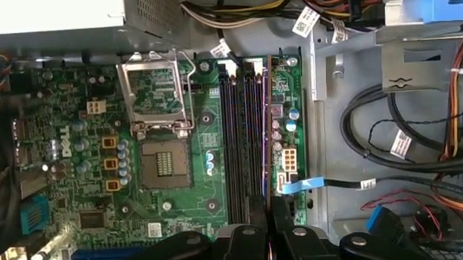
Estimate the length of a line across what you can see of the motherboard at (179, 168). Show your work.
Real size ≈ 22.3 cm
Opposite edges: (48, 180), (305, 157)
Apparent size = √((305 − 48)² + (180 − 157)²) = 258 px
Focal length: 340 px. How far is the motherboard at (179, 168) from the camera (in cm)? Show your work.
Depth = focal length × real size ÷ apparent size = 340 × 22.3 ÷ 258 = 29.4 cm
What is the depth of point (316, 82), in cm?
28.8
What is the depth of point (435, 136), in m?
0.294
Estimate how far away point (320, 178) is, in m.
0.278
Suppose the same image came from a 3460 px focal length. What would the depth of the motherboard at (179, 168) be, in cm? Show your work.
Depth = focal length × real size ÷ apparent size = 3460 × 22.3 ÷ 258 = 299.1 cm
